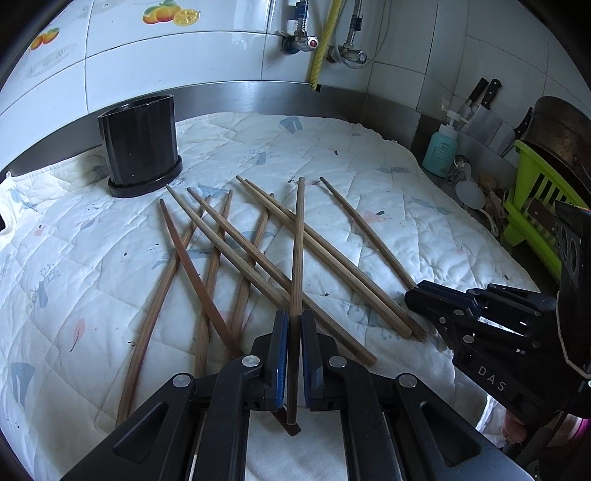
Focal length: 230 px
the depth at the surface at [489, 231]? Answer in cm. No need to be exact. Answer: Approximately 30 cm.
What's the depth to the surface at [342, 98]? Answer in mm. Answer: Approximately 452 mm.
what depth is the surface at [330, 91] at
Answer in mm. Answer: Approximately 419 mm.
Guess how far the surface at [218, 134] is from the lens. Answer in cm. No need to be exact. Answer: Approximately 34 cm.
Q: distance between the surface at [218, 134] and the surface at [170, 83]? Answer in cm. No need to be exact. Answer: Approximately 14 cm.
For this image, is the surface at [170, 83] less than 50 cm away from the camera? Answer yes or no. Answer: Yes.
